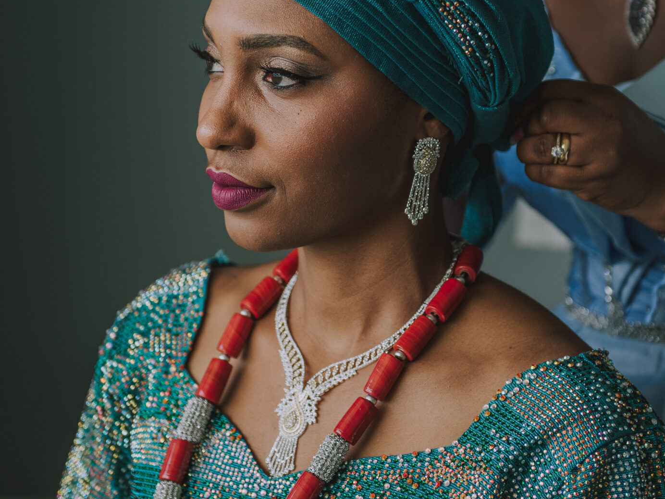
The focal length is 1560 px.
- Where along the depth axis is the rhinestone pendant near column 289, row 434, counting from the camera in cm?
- Looking through the camera, the rhinestone pendant near column 289, row 434 is about 95.8 cm away.
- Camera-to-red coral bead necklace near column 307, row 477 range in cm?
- The camera depth at the red coral bead necklace near column 307, row 477 is 91.5 cm.
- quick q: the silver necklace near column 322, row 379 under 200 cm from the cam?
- Yes
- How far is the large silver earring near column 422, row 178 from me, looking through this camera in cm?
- Relative to the camera, the large silver earring near column 422, row 178 sits at a depth of 95.7 cm.
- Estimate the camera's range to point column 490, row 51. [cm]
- The picture puts point column 490, row 51 at a depth of 91.2 cm.
